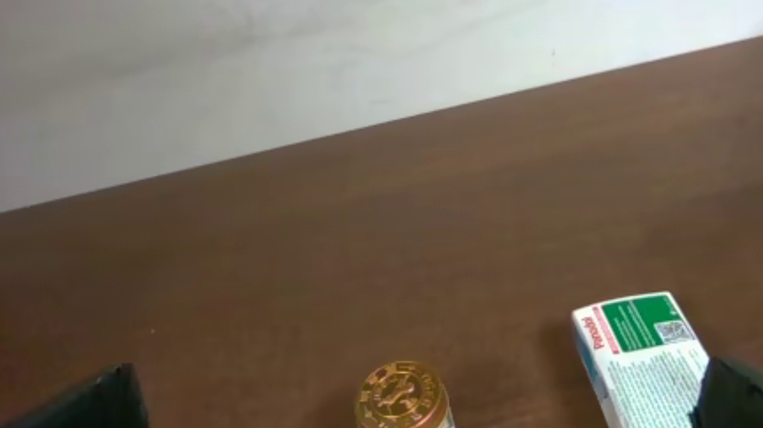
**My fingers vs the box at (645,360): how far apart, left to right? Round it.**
Looks like 4 inches right.

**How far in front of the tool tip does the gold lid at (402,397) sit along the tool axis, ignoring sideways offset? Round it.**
4 inches or so.

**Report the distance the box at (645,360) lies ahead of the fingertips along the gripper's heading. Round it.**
5 inches forward.

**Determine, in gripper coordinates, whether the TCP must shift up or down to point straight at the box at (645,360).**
Move the gripper down.

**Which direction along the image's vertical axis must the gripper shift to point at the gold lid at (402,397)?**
Down, as the camera sees it.

